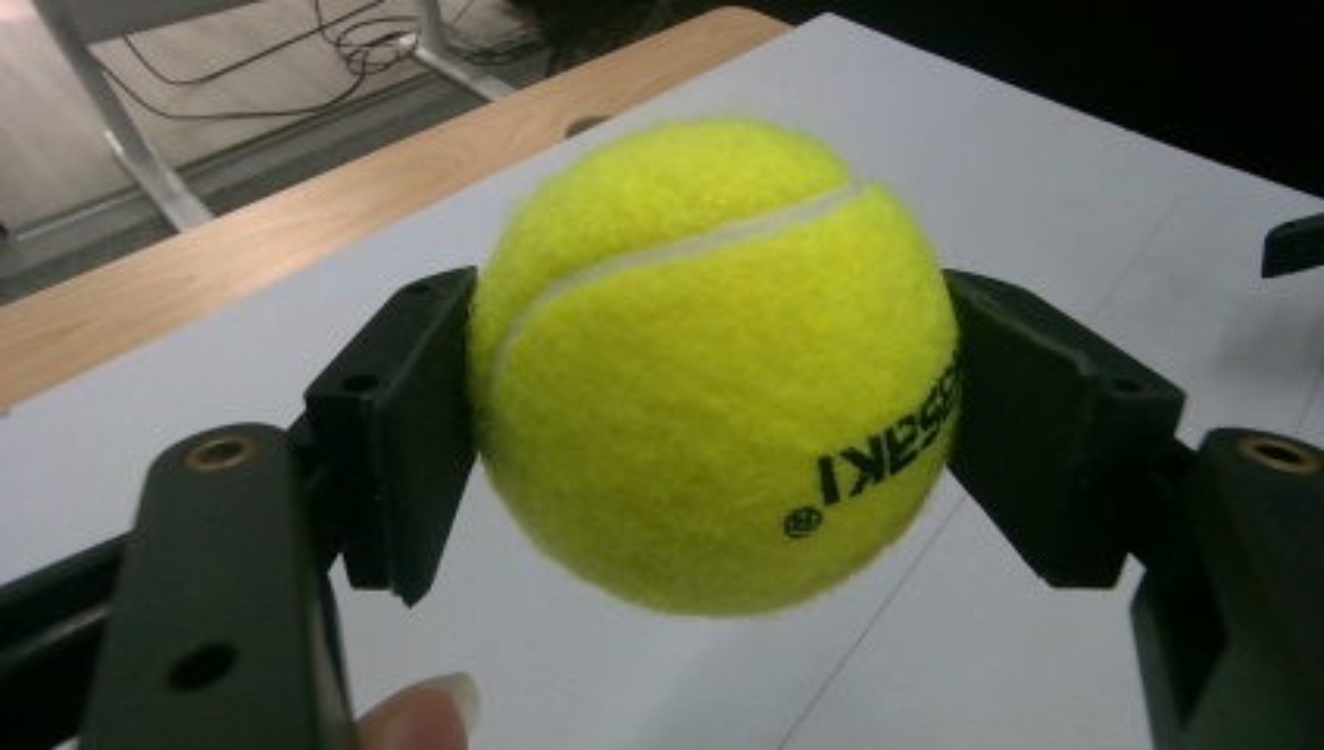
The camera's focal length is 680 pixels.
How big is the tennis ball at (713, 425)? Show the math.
Real size ≈ 6.6 cm
Endpoints: (713, 120), (713, 614)
Size in the image = 614 − 120 = 494 px
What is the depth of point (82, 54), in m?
1.30
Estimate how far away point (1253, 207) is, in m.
0.41
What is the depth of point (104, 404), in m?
0.28
